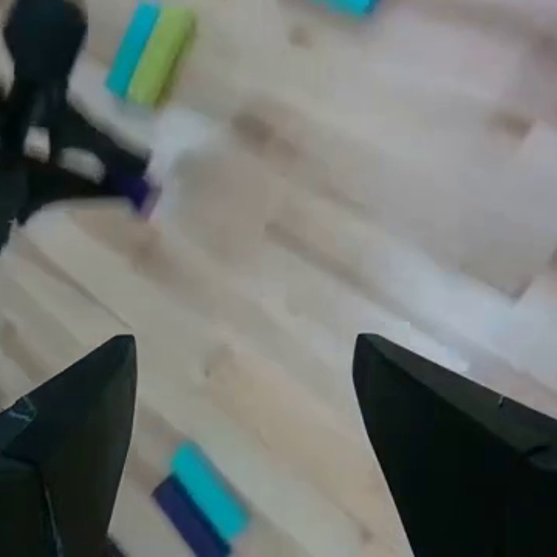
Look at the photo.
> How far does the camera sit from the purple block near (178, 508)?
15.7 inches
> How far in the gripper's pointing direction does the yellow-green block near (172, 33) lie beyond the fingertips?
12.5 inches
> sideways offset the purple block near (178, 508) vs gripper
1.4 inches left
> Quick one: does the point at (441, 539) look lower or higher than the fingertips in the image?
lower
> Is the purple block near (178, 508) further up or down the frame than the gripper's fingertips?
down
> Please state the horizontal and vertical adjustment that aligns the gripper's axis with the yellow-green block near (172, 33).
1.5 inches left; 3.7 inches up
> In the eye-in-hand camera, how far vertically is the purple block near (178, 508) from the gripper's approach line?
10.1 inches down
